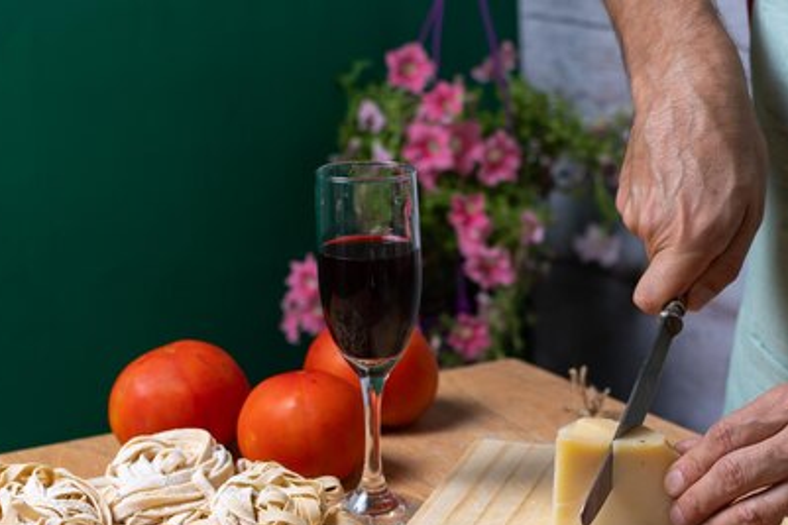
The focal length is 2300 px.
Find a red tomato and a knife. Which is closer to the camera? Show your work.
Red tomato: pixel (179, 392), depth ≈ 134.7 cm
Knife: pixel (635, 406), depth ≈ 120.7 cm
Compare the depths: 120.7 < 134.7
Closer to the camera: knife
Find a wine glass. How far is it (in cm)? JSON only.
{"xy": [370, 299], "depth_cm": 123.5}
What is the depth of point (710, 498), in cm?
117.9
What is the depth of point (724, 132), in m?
1.37
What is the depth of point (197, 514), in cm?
119.2
